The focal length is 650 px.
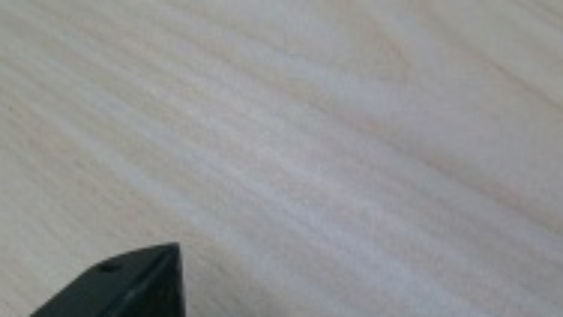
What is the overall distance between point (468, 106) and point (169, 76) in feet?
0.20

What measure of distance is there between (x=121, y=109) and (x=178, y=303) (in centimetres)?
5.9

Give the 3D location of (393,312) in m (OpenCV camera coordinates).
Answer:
(0.018, 0.025, 0.104)

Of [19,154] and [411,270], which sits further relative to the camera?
[19,154]

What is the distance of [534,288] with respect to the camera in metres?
0.10

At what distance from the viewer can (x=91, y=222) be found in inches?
4.77

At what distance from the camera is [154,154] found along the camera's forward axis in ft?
0.42

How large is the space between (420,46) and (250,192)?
48mm

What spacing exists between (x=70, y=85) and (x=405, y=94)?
6.7 cm

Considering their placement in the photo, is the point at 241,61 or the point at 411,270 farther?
the point at 241,61

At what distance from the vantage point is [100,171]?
12.7 centimetres

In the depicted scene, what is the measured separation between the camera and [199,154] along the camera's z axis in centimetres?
12.7

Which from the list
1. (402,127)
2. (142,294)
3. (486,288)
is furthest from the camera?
(402,127)

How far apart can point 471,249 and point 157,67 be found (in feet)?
0.24

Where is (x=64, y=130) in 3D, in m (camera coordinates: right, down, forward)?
(-0.040, -0.005, 0.134)

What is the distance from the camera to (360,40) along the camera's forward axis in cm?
13.8

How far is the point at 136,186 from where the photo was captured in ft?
0.41

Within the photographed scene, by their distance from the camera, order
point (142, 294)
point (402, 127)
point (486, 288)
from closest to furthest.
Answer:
1. point (142, 294)
2. point (486, 288)
3. point (402, 127)

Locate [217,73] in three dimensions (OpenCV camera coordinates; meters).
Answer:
(-0.012, -0.017, 0.137)

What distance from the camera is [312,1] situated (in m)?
0.15

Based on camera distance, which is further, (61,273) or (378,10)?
(378,10)

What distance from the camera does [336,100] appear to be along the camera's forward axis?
0.13m

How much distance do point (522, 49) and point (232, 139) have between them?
0.06 meters
